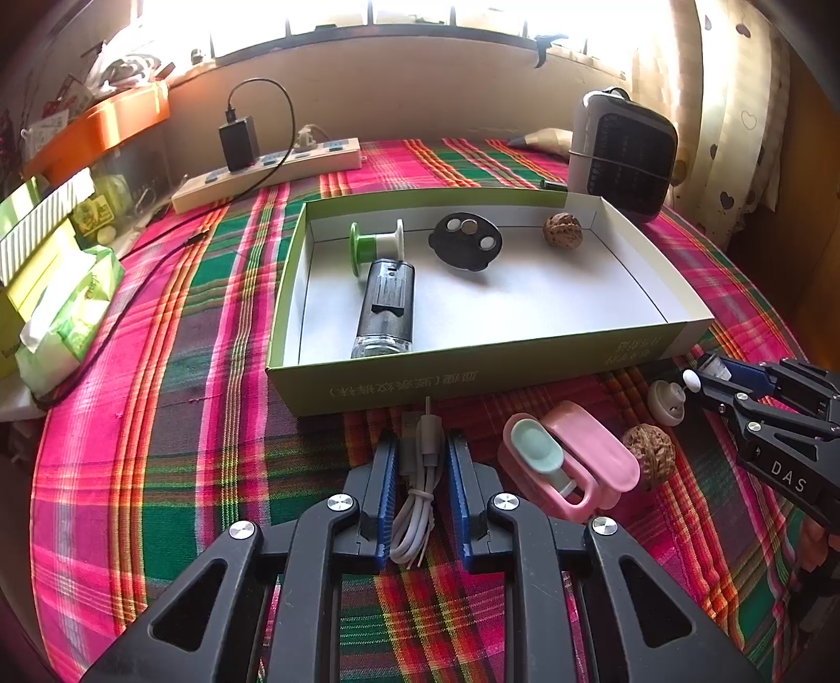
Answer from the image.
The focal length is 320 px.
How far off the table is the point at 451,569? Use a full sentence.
Relative to the table, the height of the point at 451,569 is 0.0 centimeters.

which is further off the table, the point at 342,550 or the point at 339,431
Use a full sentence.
Of the point at 342,550 and the point at 339,431, the point at 342,550 is higher.

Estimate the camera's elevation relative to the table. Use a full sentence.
The lens's height over the table is 12.4 centimeters.

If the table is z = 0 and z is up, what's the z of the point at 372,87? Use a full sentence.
Measured up from the table, the point at 372,87 is at 9.2 centimeters.

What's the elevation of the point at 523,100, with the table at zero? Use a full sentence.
The point at 523,100 is 7.9 centimeters above the table.

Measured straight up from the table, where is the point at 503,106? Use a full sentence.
The point at 503,106 is 5.9 centimeters above the table.

